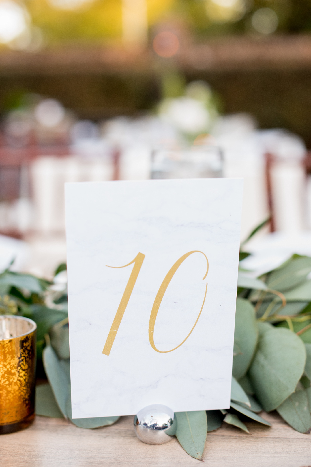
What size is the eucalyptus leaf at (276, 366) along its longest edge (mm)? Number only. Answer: 62
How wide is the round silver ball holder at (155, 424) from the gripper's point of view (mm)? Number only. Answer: 30
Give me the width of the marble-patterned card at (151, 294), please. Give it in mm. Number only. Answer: 117
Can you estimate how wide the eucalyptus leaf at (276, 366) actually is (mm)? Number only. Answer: 39
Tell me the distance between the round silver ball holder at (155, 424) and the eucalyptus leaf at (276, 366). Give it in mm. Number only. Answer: 100
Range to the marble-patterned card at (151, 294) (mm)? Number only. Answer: 406
